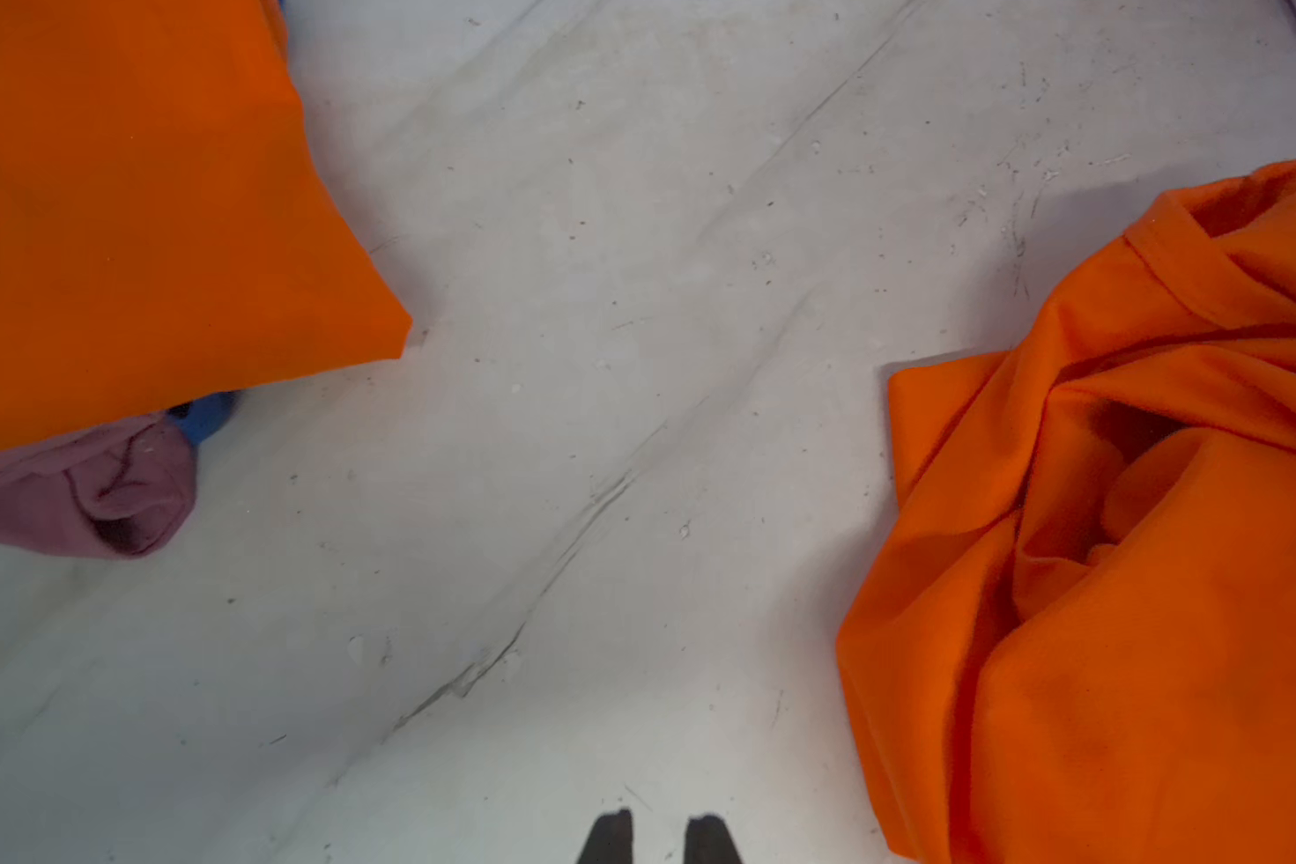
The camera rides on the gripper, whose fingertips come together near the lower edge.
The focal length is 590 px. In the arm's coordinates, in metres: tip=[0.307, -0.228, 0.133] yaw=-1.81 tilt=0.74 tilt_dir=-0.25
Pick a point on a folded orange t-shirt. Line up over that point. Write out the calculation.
Folded orange t-shirt: pixel (64, 221)
Where the gripper would land: (666, 765)
Error right in the image ≈ -0.171 m
Error up in the image ≈ 0.146 m
Image right, in the arm's axes = (cos(yaw), sin(yaw)) = (cos(-1.81), sin(-1.81)) = (-0.237, -0.972)
Image up, in the arm's axes = (-sin(yaw), cos(yaw)) = (0.972, -0.237)
Move = error right × image right + error up × image up = -0.171 × (-0.237, -0.972) + 0.146 × (0.972, -0.237) = (0.182, 0.132) m
New position = tip + move = (0.307, -0.228) + (0.182, 0.132) = (0.489, -0.096) m
Distance to move = √(0.182² + 0.132²) = 0.225 m
Already lined up (within 0.02 m)? 0.225 ≥ 0.02, so no
